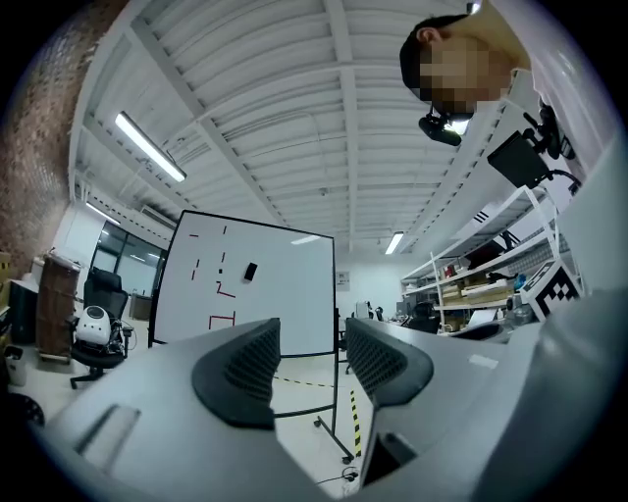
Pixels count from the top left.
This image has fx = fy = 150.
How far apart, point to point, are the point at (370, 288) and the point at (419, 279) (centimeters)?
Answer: Approx. 160.4 centimeters.
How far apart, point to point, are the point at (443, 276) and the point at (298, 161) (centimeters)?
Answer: Approx. 318.1 centimeters.
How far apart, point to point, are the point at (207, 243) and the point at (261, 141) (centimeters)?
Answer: Approx. 149.6 centimeters.
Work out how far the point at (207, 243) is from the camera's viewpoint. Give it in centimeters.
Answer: Approx. 86.8 centimeters.
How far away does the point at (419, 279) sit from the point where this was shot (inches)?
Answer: Approx. 156.1 inches.
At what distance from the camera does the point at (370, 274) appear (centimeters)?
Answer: Approx. 435.9 centimeters.
